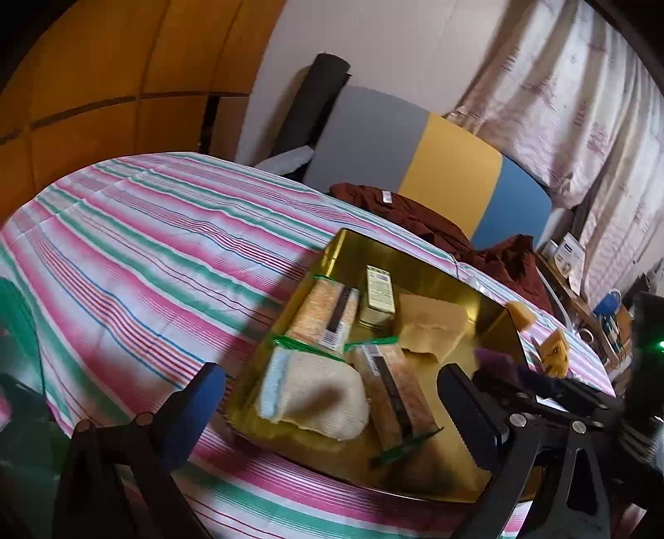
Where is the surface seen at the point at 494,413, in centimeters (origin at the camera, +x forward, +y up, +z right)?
(6.7, -4.3, 5.7)

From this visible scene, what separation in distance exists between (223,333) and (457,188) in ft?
3.379

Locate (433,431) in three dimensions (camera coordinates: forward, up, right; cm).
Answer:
(17.0, -11.4, 8.3)

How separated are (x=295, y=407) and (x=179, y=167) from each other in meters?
0.559

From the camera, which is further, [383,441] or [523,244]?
[523,244]

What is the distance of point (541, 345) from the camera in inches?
14.67

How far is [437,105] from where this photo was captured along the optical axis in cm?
91.3

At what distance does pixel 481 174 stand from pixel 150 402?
3.929 ft

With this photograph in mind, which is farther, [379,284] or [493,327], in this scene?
[493,327]

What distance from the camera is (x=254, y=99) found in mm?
1050

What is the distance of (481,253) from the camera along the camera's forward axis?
0.858 metres

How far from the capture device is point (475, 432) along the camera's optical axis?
7.0cm

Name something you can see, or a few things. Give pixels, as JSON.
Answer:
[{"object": "purple packet", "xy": [496, 361]}]

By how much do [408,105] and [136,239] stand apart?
1.058 meters

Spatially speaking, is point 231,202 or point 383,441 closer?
point 383,441

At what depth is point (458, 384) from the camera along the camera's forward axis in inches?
3.46

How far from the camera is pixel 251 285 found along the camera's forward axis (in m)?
0.271

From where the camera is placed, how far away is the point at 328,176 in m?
0.969
